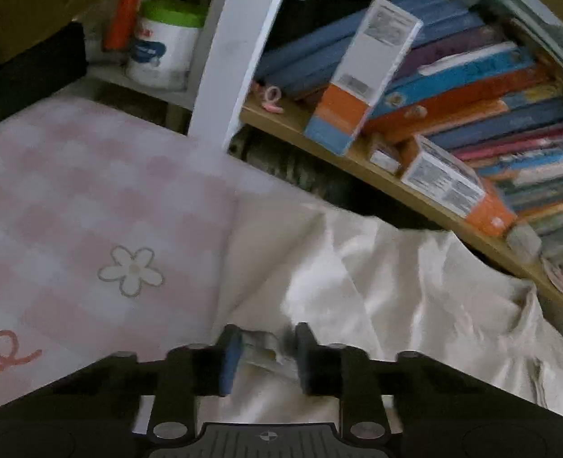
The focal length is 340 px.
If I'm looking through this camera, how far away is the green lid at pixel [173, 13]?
29.1 centimeters
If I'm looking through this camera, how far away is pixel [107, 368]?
7.8 centimeters
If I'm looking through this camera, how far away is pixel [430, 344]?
22.8 centimeters
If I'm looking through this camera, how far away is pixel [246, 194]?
27.2 centimeters
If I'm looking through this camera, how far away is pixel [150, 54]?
31.6 centimeters
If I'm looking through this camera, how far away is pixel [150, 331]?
16.3 centimeters
